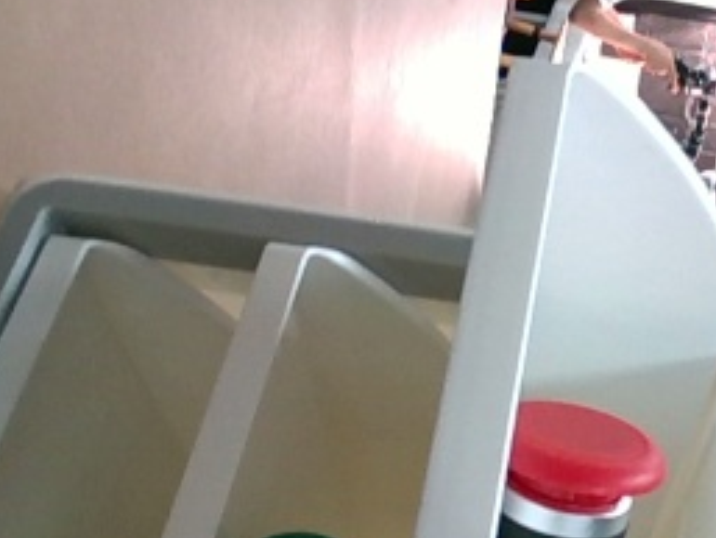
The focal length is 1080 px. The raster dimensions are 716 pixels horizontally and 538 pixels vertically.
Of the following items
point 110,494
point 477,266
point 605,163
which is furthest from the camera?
point 110,494

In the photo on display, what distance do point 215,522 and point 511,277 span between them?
0.12 m

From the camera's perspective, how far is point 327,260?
297mm

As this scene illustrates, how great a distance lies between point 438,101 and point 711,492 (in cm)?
80.0

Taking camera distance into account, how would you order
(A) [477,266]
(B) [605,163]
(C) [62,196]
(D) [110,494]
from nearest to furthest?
(A) [477,266], (B) [605,163], (C) [62,196], (D) [110,494]

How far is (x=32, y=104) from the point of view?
0.33 meters

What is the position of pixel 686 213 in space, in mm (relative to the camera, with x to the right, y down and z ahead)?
(71, -12, 226)

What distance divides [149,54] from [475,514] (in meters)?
0.28

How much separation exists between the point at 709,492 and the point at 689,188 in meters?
0.09

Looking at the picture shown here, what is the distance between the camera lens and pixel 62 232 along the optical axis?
326 mm

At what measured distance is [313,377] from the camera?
12.59 inches

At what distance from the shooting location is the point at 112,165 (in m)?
0.39

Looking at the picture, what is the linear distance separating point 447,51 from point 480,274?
89.8 cm

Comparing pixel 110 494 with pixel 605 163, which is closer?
pixel 605 163

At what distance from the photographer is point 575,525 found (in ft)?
0.64

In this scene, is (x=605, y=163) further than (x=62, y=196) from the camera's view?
No

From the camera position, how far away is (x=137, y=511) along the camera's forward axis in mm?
363

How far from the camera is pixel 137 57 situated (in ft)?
1.30

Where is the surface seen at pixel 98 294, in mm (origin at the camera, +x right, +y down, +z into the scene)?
(-75, 8, 326)

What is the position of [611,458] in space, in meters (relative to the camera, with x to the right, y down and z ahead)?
(0.047, 0.035, 0.196)

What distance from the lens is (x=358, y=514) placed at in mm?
360

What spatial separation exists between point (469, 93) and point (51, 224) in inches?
38.28
